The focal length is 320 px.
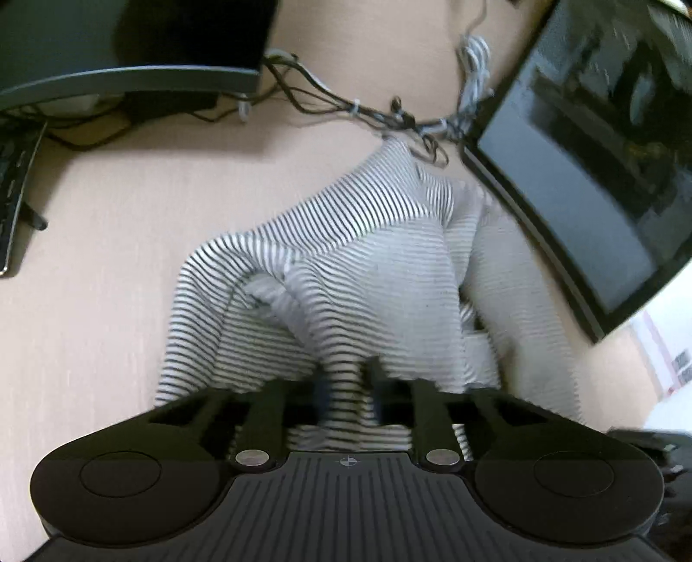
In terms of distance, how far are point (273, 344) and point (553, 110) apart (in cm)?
44.5

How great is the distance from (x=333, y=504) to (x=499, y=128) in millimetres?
501

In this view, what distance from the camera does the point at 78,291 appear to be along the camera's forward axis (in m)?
0.144

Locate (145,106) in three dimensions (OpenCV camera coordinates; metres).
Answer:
(-0.217, -0.191, 0.257)

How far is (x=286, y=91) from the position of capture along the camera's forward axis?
0.298m

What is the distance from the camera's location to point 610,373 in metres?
0.282

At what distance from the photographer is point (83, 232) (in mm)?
167

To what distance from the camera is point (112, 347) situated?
0.137 metres

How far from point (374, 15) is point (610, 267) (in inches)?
17.05

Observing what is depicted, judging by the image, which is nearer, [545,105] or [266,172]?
[266,172]

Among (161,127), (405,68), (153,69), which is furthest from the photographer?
(405,68)

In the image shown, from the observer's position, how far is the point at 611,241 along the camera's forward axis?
0.285 meters

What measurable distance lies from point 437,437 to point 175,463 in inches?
2.31

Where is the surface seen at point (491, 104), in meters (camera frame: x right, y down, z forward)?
(0.219, -0.274, 0.403)

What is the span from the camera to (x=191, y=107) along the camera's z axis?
0.285 metres

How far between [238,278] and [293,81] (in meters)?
0.313

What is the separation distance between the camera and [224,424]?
7.8cm

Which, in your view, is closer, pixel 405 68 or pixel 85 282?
pixel 85 282

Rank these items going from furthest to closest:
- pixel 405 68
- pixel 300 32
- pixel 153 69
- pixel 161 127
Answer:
pixel 405 68
pixel 300 32
pixel 161 127
pixel 153 69

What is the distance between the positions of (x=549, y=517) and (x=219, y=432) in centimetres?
7.8

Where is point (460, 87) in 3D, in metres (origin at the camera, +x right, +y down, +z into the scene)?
(0.183, -0.321, 0.435)

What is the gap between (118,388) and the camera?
0.125m

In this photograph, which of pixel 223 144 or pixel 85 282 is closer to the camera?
pixel 85 282
